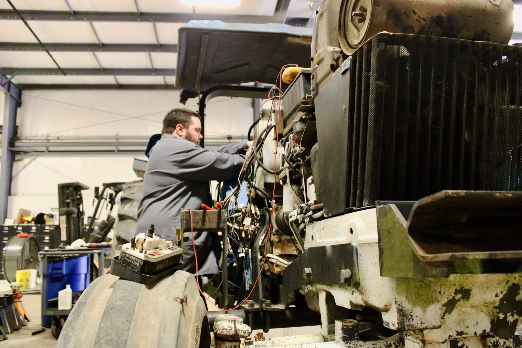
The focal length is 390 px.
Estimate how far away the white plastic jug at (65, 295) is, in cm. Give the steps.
Edges: (66, 284), (66, 310)
Real size ≈ 27.6 cm
Size in the image = 310 - 284 = 26 px
Depth = focal length * real size / size in the image = 390 * 27.6 / 26 = 414.0 cm
